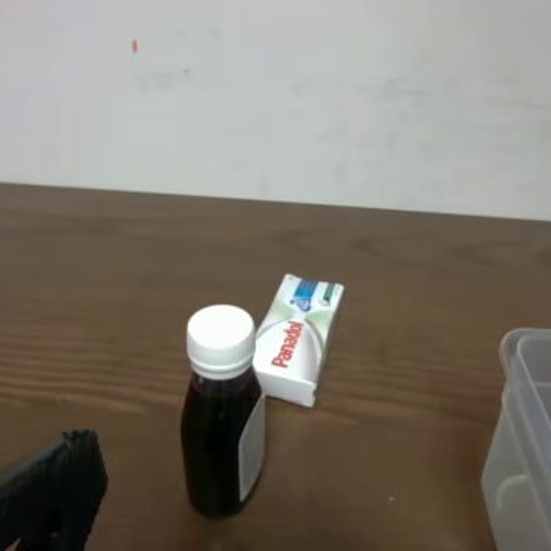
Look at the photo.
Q: is the robot's hand on the left or right of the white cap at (219, 326) in this shot? Format: JSON
A: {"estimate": "right"}
Q: Along the horizontal axis, is the bottle right of the end effector? Format: JSON
A: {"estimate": false}
Q: To land on the bottle, should the white cap at (219, 326) move up or down on screen? Format: JSON
A: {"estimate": "down"}
Q: To reach the small box at (294, 334), which is stationary, would the bottle move closer to the camera or farther from the camera? Format: JSON
A: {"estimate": "farther"}
Q: gripper close to the small box at (294, 334): should it move right or left to back off? Format: JSON
A: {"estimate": "right"}
